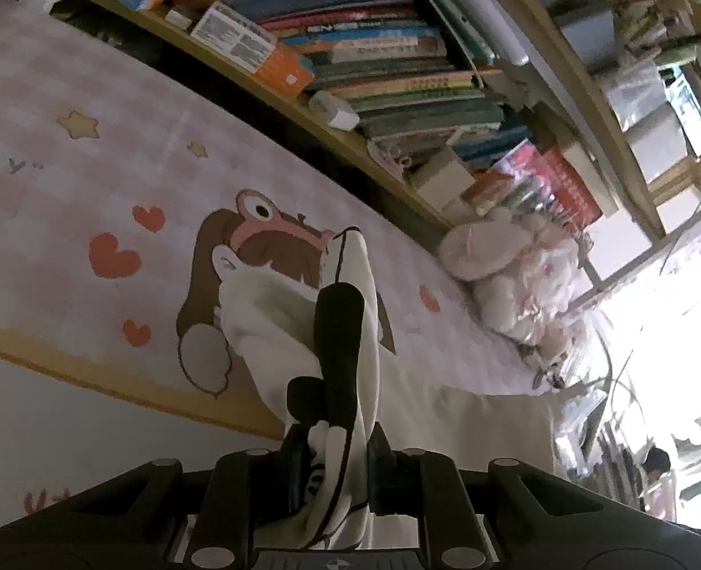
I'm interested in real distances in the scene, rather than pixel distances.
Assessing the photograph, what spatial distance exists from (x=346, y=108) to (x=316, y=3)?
13.8cm

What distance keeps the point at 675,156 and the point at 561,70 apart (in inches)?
8.67

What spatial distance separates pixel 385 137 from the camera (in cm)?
55.4

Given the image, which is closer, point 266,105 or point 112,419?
point 112,419

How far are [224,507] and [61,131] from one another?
28.9 centimetres

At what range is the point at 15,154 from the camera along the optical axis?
0.200m

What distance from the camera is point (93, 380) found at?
0.172 m

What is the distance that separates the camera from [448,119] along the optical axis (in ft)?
1.791

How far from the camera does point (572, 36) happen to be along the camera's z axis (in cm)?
38.4

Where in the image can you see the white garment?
(356,336)

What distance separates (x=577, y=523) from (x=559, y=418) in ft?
1.921

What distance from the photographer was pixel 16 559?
4.3cm

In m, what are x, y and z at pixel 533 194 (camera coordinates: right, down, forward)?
(0.282, -0.145, 0.614)

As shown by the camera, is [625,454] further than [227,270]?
Yes

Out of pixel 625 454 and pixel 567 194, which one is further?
pixel 567 194

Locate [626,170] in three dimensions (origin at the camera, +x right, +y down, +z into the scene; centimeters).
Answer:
(42.6, -18.9, 55.1)

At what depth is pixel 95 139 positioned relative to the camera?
259 mm

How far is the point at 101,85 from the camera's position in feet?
0.972
